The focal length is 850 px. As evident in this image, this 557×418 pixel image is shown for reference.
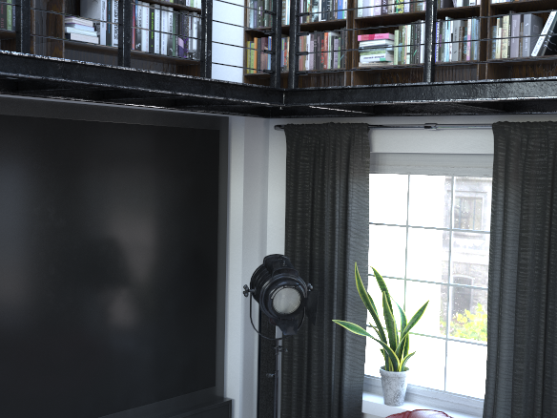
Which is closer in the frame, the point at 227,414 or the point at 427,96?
the point at 427,96

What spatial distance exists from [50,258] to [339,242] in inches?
69.7

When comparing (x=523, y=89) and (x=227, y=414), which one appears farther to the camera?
(x=227, y=414)

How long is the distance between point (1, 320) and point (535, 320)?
9.52ft

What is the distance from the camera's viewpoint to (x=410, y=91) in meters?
4.12

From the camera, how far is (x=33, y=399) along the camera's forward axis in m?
4.76

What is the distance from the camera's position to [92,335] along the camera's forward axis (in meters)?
5.04

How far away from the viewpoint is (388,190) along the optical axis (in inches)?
216

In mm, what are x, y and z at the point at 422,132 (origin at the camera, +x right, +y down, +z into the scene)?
(879, -470, 5146)

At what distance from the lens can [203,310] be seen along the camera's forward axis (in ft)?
18.8

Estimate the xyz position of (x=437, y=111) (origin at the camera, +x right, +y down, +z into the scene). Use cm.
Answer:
(95, -58, 501)

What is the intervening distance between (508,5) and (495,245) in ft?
4.34

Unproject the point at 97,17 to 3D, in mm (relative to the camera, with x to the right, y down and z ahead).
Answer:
(-945, -1002, 4525)

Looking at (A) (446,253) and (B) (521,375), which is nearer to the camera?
(B) (521,375)

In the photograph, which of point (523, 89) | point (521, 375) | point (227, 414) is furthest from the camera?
point (227, 414)

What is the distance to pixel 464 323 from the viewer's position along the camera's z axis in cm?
514

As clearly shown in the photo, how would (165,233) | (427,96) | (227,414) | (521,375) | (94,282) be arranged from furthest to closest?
(227,414) > (165,233) > (94,282) > (521,375) > (427,96)

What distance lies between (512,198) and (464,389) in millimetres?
1292

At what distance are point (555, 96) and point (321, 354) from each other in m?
2.62

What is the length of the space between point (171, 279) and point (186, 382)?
0.72m

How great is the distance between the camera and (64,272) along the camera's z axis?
4869mm

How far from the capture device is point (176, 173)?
5.48 m

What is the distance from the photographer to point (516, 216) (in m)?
4.65
